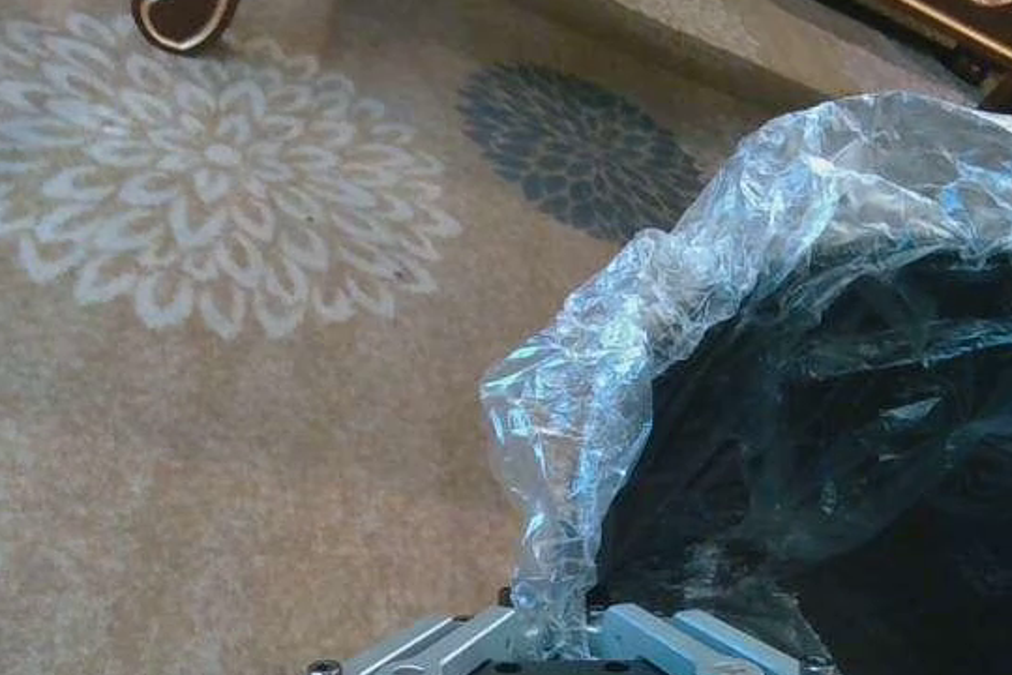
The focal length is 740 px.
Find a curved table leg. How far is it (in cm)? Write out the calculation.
Location: (186, 0)
Opposite edges: (132, 11), (235, 11)
Size in the image = 235 − 132 = 103 px
True size ≈ 9.9 cm
Distance = focal length × true size / size in the image = 740 × 9.9 / 103 = 71.1 cm
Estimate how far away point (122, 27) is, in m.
0.735
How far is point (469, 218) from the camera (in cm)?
77.3
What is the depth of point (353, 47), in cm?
88.2
